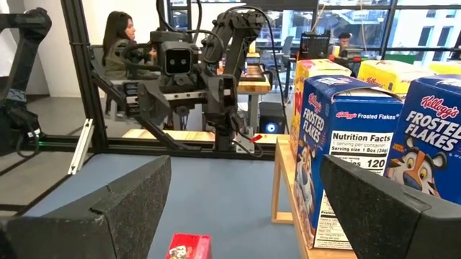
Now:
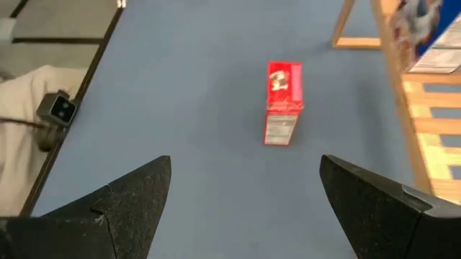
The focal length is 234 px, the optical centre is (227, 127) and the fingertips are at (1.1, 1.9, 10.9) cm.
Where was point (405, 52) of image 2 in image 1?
[305, 223]
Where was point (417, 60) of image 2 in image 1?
[315, 233]
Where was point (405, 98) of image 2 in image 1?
out of view
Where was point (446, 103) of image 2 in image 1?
out of view
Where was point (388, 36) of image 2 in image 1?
[295, 207]
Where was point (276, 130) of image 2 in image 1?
out of view
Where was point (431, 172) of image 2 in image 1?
out of view
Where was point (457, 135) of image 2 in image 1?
out of view
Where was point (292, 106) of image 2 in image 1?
out of view
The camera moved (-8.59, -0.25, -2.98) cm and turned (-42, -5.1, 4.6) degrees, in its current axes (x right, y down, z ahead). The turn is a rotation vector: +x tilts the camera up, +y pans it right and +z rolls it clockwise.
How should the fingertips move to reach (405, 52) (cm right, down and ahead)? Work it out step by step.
Same point in image 1: (305, 223)
Lens distortion: small
Without the rotation = (305, 223) rotated by (42, 5.1, -4.6) degrees = (329, 36)
Parallax in x = 329 − 405 = -76 px
Pixels from centre = 329 − 227 = 102 px
Depth = (focal length × move right − pixels from centre × move ahead) / parallax = (234 × (-8.59) − 102 × (-2.98)) / (-76) = (-2010.06 − (-303.96)) / (-76) = -1706.1 / (-76) = 22.4 cm
Right of the camera ≈ 17.3 cm
Down from the camera ≈ -7.3 cm
Offset = (right, down, depth) − fingertips = (17.3, -7.3, 22.4) − (1.1, 1.9, 10.9) = (16.2, -9.2, 11.5) cm
If I closed now, would that point be between the fingertips? no
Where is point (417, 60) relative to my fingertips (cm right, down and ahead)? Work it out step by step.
Same point in image 1: (315, 233)
Lens distortion: small
Without the rotation = (315, 233) rotated by (42, 5.1, -4.6) degrees = (338, 45)
Parallax in x = 338 − 417 = -79 px
Pixels from centre = 338 − 227 = 111 px
Depth = (focal length × move right − pixels from centre × move ahead) / parallax = (234 × (-8.59) − 111 × (-2.98)) / (-79) = (-2010.06 − (-330.78)) / (-79) = -1679.28 / (-79) = 21.3 cm
Right of the camera ≈ 17.5 cm
Down from the camera ≈ -6.2 cm
Offset = (right, down, depth) − fingertips = (17.5, -6.2, 21.3) − (1.1, 1.9, 10.9) = (16.4, -8.1, 10.4) cm
If I closed now, would that point be between the fingertips? no
